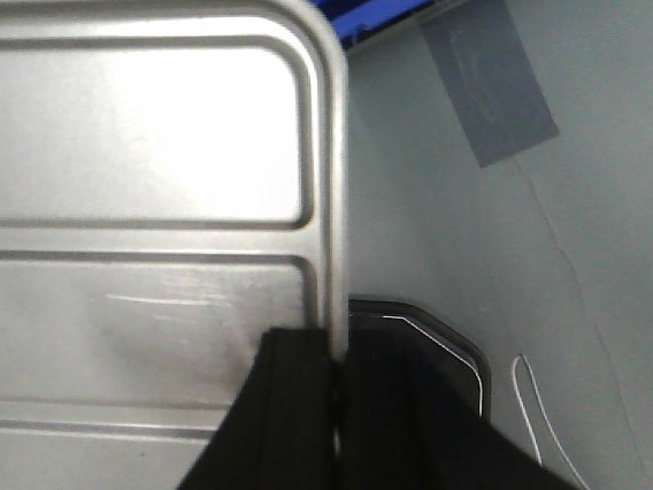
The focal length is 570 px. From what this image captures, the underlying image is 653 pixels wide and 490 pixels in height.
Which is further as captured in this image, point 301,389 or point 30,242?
point 30,242

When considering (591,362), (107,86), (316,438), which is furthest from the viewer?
(591,362)

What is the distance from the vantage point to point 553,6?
0.87 metres

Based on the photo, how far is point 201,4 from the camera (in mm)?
109

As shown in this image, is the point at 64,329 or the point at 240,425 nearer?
the point at 240,425

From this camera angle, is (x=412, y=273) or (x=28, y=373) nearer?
(x=28, y=373)

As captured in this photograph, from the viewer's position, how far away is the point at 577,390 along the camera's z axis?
956mm

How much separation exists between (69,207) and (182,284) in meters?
0.03

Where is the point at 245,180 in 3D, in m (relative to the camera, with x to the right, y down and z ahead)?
(-0.016, -0.013, 0.114)

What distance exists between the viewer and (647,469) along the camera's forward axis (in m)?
1.14

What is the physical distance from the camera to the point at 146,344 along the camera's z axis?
0.12 metres

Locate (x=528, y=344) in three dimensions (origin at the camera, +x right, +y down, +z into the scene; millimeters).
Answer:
(342, 168, 979)

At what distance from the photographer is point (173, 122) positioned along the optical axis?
0.11m

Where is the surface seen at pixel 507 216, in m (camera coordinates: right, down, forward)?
(0.295, -0.046, 0.928)

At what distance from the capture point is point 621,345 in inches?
36.94

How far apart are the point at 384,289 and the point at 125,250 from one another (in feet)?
4.43

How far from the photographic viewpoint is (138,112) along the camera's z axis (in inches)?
4.28

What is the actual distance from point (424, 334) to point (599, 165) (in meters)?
0.59

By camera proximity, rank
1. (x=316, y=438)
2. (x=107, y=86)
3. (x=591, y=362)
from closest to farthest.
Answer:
(x=316, y=438) < (x=107, y=86) < (x=591, y=362)

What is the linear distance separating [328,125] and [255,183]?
0.062 ft

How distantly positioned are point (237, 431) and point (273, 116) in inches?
2.27

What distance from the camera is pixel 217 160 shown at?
0.11 m

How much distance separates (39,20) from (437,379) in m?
0.10
